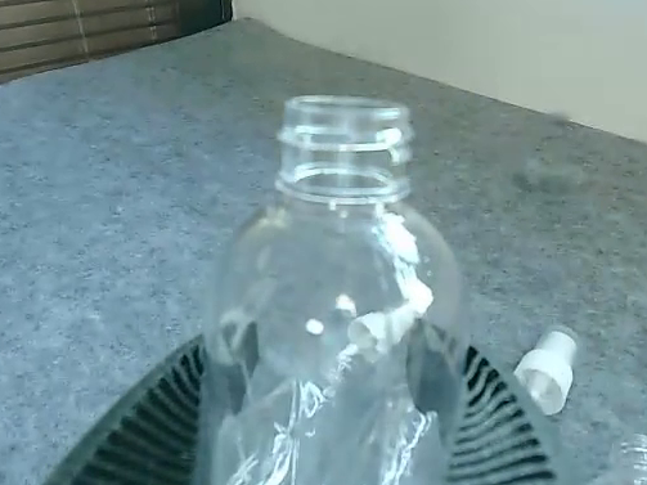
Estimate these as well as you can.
Is point (437,126) farther from the camera than point (520,229), or is it the other way around? Answer: Point (437,126).
Camera distance of point (90,380)? A rough figure will do. Answer: 11 inches.
Distance from camera: which is greater, point (481,45) or point (526,402)? Answer: Point (481,45).
How far into the scene is point (587,394), counting from the camera? A rough figure will do. Answer: 10 inches.
In this picture, how far from the camera is point (610,471)? A rough figure will do. Answer: 9 inches.
